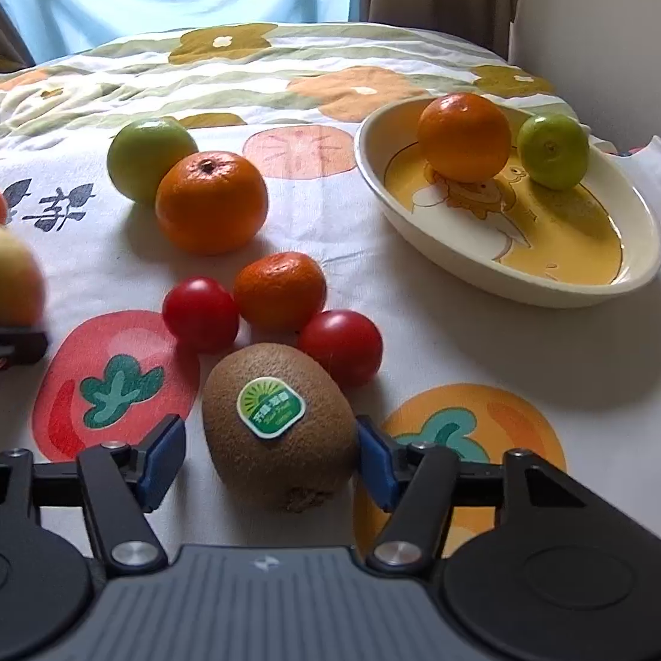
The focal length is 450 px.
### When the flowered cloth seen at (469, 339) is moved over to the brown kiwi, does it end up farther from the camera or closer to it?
Closer.

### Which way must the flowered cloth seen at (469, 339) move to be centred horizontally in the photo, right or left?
Left.

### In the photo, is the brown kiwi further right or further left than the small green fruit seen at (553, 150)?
Left.

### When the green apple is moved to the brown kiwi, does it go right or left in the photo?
Right.

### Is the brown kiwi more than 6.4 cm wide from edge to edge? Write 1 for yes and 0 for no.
0

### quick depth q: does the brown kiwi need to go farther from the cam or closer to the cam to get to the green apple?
Farther.

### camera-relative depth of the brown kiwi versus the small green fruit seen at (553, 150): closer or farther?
Closer.

